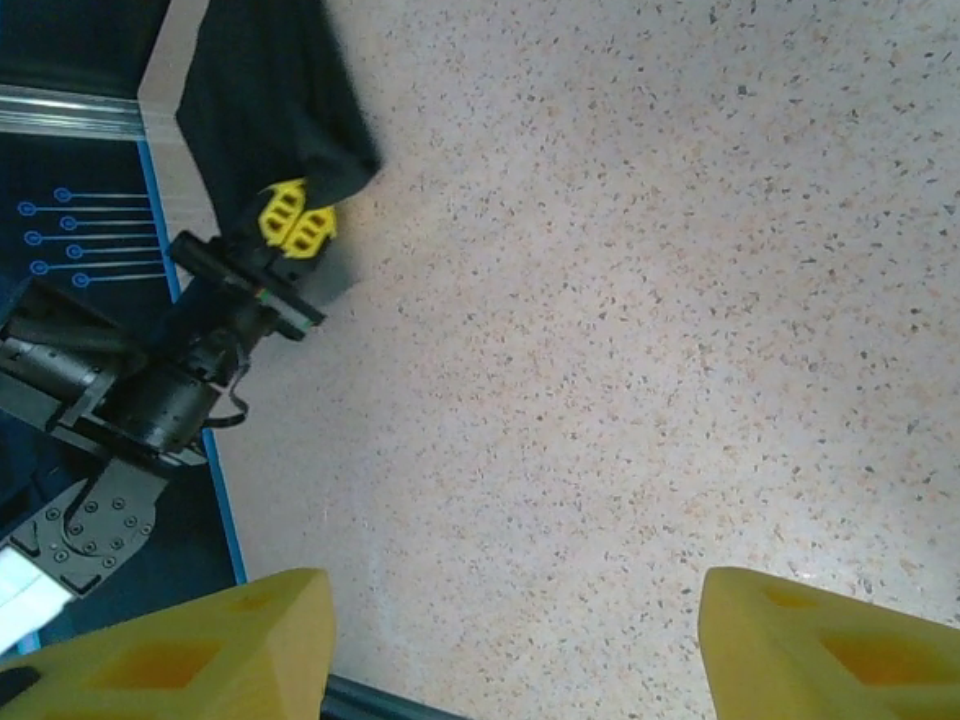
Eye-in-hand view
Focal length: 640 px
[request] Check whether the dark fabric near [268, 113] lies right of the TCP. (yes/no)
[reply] No
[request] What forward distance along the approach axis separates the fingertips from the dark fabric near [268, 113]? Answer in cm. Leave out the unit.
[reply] 40.6
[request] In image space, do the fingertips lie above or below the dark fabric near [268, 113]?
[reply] Below
